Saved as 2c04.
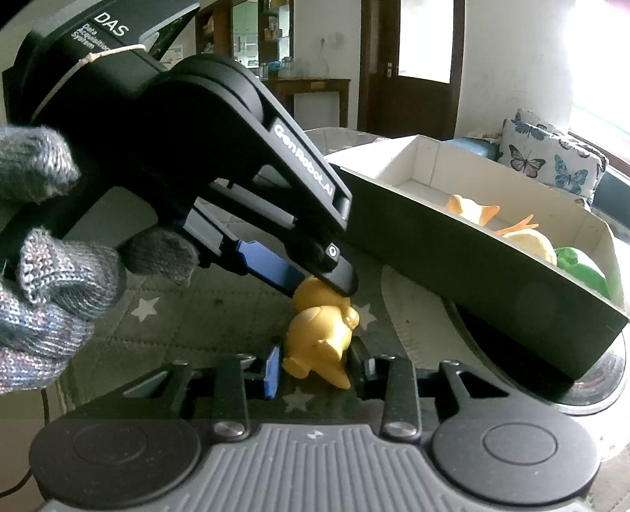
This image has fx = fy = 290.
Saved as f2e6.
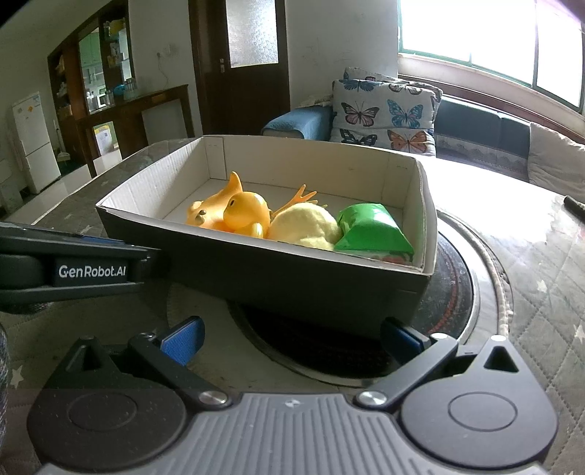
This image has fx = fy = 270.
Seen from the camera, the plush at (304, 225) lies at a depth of 21.0 cm.
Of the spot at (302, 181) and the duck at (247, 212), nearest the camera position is the duck at (247, 212).
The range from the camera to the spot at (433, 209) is 20.2 cm.
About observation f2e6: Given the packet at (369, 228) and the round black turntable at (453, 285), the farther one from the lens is the round black turntable.
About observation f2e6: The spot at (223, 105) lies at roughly 225.6 cm from the camera.
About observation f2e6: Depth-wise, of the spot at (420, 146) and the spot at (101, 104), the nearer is the spot at (420, 146).
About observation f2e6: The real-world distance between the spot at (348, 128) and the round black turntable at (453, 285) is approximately 143.9 cm.
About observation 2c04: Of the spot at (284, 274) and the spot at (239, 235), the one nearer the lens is the spot at (284, 274).
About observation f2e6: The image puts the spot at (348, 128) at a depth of 144.0 cm.
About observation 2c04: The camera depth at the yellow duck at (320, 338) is 13.4 cm.
